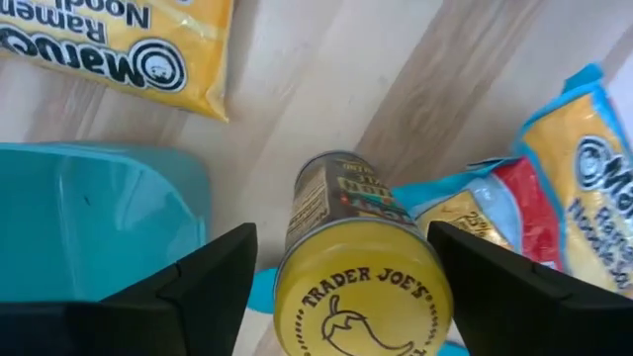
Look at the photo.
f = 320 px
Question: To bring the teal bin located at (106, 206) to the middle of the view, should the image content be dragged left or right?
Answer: right

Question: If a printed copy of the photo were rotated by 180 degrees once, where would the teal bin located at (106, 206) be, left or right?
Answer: right

